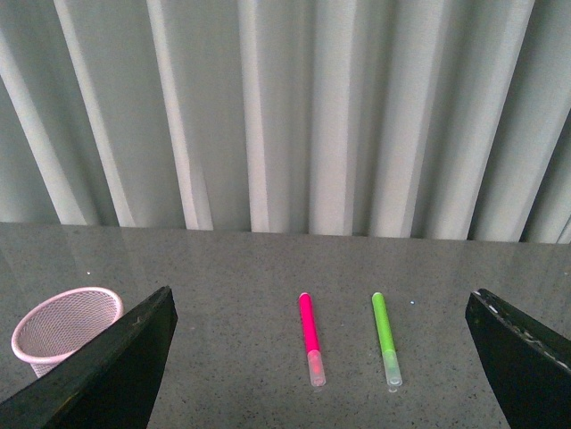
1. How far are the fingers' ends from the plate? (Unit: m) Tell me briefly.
There isn't a plate in this view.
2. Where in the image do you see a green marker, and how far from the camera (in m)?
(384, 334), 0.424 m
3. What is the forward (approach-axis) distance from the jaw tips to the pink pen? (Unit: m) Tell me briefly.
0.223 m ahead.
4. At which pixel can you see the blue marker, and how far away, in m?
I can't see the blue marker here.
